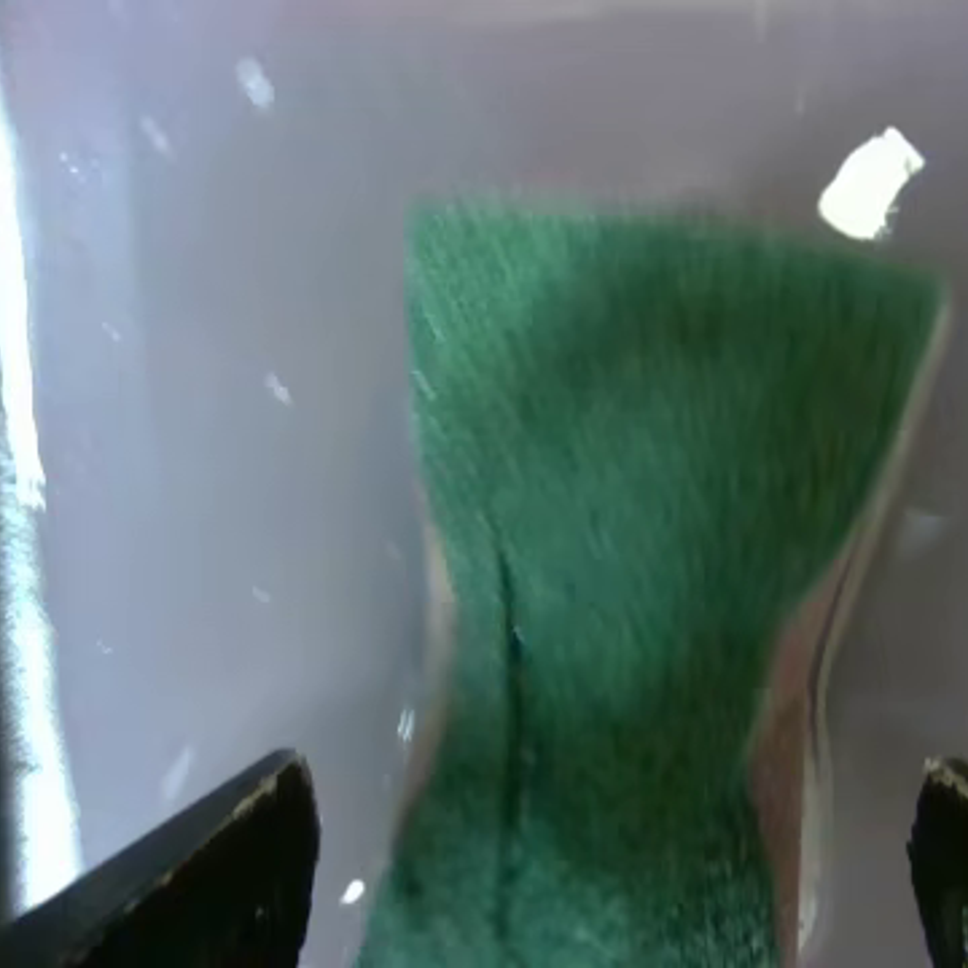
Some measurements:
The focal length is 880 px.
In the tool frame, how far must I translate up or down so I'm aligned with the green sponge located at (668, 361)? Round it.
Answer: up by 4 centimetres
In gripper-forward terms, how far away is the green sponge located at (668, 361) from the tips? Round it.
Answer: 2 centimetres
